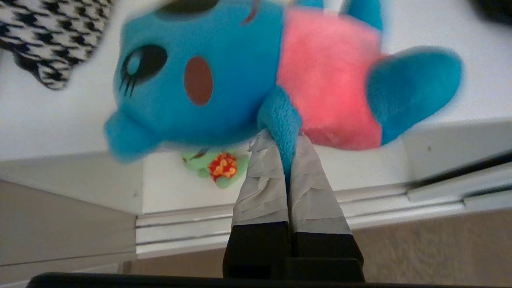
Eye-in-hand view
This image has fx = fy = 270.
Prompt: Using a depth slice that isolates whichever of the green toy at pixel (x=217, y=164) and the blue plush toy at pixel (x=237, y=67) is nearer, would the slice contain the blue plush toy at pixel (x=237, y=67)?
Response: Yes.

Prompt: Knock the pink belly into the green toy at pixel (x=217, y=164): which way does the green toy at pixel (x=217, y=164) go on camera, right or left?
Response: Left.

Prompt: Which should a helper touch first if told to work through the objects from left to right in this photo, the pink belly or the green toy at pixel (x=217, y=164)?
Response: The green toy.

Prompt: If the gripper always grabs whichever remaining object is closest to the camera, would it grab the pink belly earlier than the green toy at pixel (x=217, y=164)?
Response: Yes.

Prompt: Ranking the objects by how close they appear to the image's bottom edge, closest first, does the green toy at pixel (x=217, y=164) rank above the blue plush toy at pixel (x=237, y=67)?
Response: Yes.

